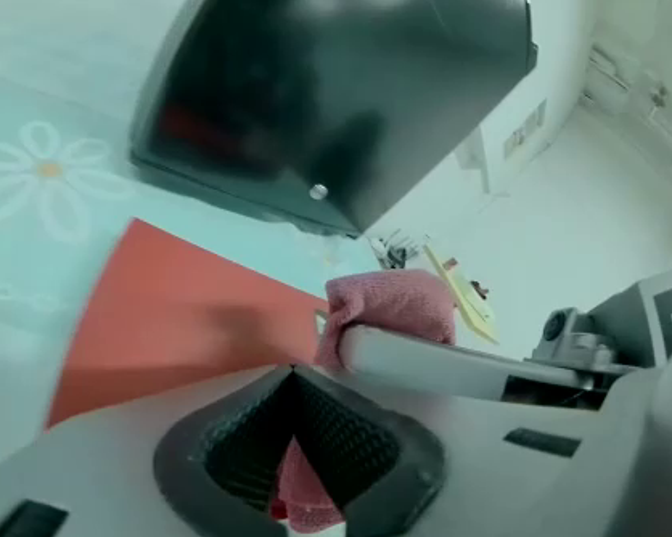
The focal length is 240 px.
Could you figure out which of the cloth near (389, 309) and the spot at (217, 270) is farther away?
spot at (217, 270)
From this vantage point, how far off is the book near (180, 312), in mm? Number only.
124
Distance from the book near (180, 312) to the cloth near (389, 309), in mm? Number only.
115
What depth does the camera see the spot at (385, 360) at, in mm? Number only.
98
In this picture, how far from the camera is the spot at (102, 177), in mm? Number only.
146
So how far away from us is the spot at (92, 282) in this picture, in mm? Number only.
110
What is the distance between the camera and the spot at (333, 256), in mm? Number only.
375
Say the depth of the spot at (258, 389). (Unit: mm) Number only.
85
